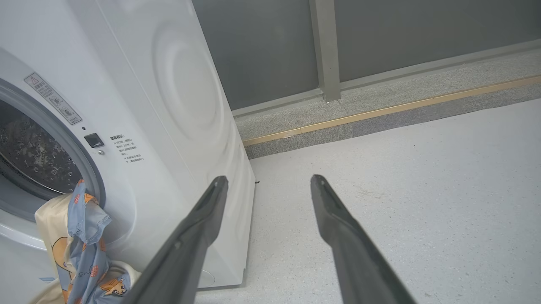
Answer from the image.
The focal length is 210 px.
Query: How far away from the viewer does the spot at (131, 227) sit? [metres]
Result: 0.417
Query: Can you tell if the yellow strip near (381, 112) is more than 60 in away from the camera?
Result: no
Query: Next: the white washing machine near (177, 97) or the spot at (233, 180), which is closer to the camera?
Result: white washing machine near (177, 97)
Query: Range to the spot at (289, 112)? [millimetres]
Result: 1084
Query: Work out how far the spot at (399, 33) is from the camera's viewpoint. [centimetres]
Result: 101.6
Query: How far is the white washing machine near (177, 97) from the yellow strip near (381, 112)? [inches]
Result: 34.6
